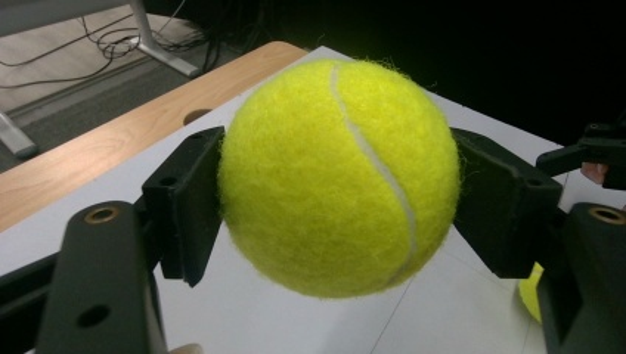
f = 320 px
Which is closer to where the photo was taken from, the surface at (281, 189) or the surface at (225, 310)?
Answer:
surface at (281, 189)
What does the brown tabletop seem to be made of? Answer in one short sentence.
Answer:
It seems to be made of wood.
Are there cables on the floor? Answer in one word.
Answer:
Yes
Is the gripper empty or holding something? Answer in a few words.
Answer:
Holding a tennis ball
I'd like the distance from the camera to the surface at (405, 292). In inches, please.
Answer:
10.5
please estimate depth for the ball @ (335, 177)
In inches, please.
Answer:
2.9
